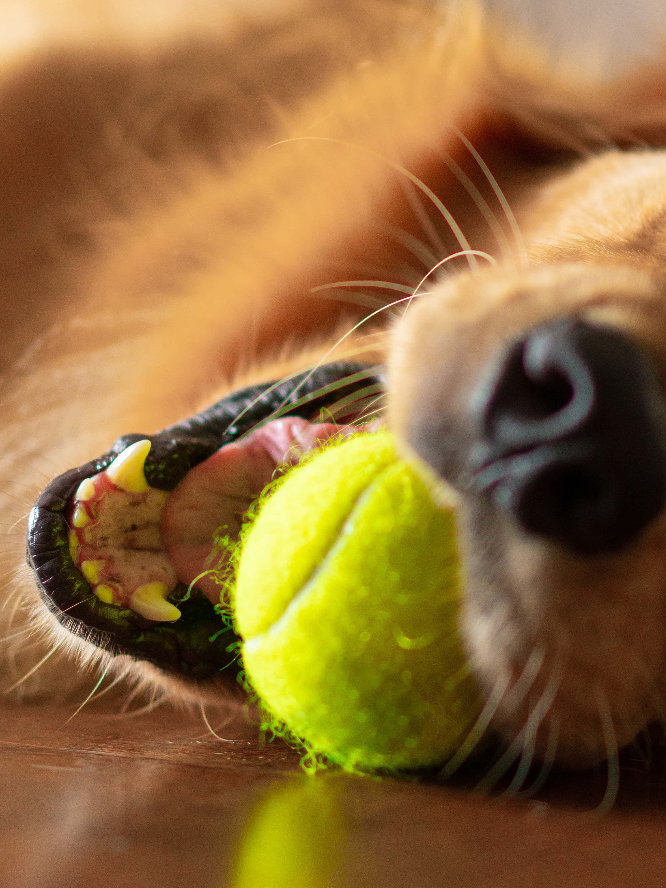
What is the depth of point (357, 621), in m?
0.529
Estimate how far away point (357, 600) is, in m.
0.529
